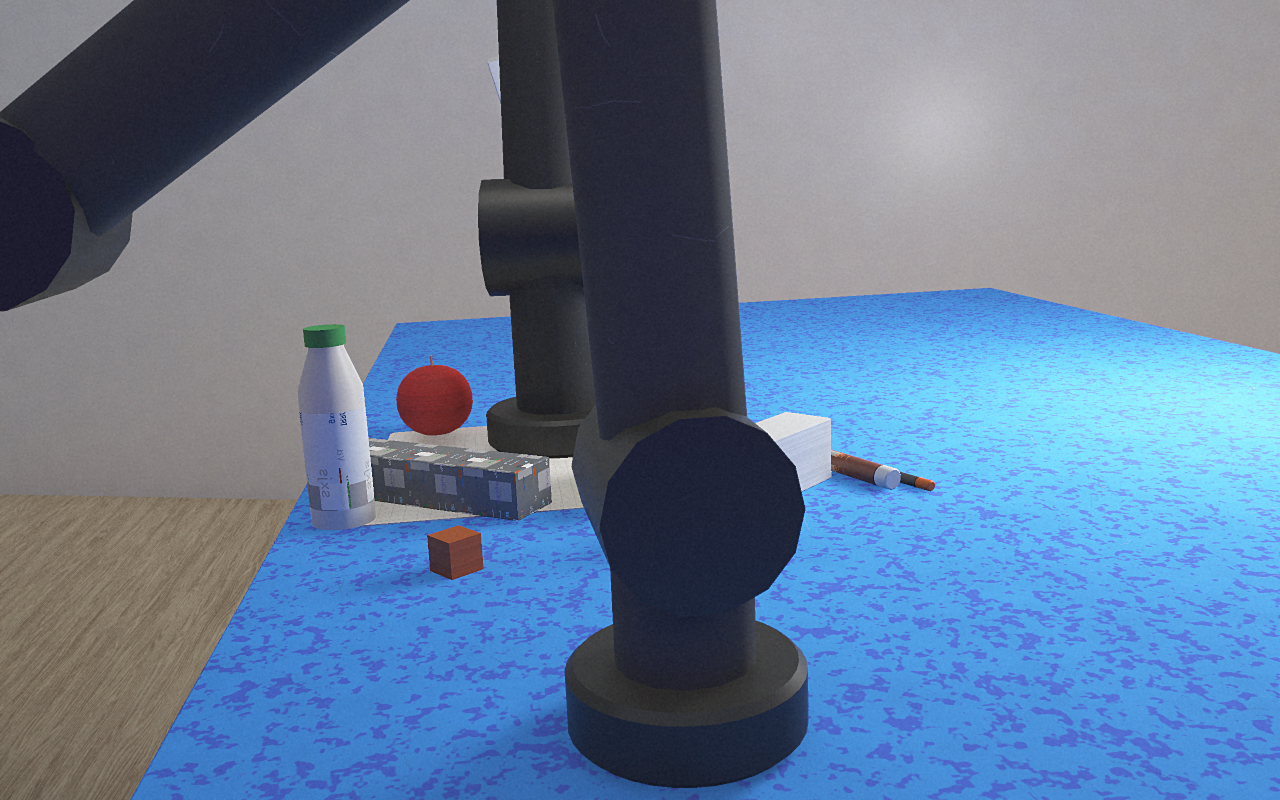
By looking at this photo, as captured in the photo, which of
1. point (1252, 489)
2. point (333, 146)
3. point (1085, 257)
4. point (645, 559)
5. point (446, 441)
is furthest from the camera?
point (333, 146)

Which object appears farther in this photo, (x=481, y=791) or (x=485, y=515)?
(x=485, y=515)

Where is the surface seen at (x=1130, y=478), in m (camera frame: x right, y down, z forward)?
(0.390, 0.062, 0.851)

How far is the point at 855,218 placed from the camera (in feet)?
10.65

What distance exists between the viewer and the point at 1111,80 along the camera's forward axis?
303.5cm

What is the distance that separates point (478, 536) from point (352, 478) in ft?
0.48

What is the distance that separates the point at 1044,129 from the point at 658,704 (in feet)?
9.92

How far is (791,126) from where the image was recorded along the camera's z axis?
10.567 ft

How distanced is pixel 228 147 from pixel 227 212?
0.21 m

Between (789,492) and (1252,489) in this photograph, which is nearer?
(789,492)

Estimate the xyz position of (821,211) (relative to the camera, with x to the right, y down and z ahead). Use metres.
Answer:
(0.553, -0.574, 3.259)

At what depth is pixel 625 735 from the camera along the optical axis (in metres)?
0.45

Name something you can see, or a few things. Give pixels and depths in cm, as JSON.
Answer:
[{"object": "block", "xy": [455, 552], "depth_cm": 69.7}, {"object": "bottle", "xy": [334, 433], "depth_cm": 78.8}]

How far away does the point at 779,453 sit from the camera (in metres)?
0.44

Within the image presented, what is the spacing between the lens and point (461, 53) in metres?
3.35

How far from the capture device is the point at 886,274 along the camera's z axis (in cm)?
326.5

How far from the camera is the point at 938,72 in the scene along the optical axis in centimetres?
311.3

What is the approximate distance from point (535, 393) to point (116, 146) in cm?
56.3
